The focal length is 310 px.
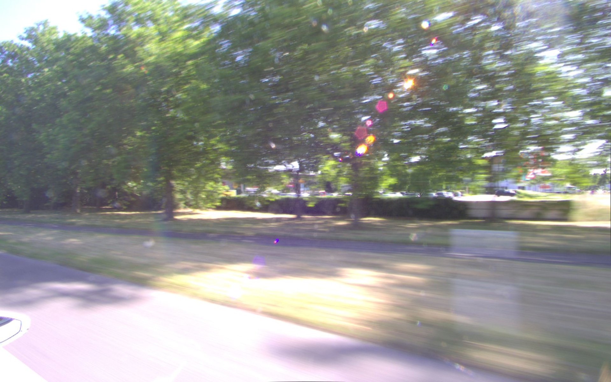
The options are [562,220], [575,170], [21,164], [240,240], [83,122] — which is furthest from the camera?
[21,164]

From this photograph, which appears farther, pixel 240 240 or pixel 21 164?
pixel 21 164

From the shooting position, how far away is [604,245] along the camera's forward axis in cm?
1006

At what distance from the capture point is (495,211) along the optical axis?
61.6 ft

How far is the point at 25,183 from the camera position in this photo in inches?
1022

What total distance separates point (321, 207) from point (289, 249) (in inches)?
843

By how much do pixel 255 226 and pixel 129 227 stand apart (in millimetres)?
6882

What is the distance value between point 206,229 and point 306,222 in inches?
347

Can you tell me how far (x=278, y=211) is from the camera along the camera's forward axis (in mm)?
35554

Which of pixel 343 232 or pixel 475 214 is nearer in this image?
pixel 343 232

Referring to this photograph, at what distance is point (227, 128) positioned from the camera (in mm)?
12198

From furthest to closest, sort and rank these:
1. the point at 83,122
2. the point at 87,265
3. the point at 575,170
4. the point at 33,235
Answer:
the point at 83,122 > the point at 575,170 > the point at 33,235 > the point at 87,265

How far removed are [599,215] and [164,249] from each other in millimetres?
25038

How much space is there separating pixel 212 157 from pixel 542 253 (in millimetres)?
19037

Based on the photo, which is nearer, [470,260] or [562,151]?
[470,260]

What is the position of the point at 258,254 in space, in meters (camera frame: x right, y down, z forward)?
(-1.23, 1.46, 8.18)

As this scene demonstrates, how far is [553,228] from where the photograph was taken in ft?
53.4

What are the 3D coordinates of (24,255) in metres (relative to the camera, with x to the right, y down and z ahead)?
(-7.79, 1.57, 8.65)

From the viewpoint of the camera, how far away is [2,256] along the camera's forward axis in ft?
28.1

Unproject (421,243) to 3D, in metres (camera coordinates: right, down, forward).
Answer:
(3.87, 1.51, 10.50)

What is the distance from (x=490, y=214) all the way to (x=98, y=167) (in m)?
26.3

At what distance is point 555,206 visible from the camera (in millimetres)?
19871

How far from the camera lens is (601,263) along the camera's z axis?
746 cm
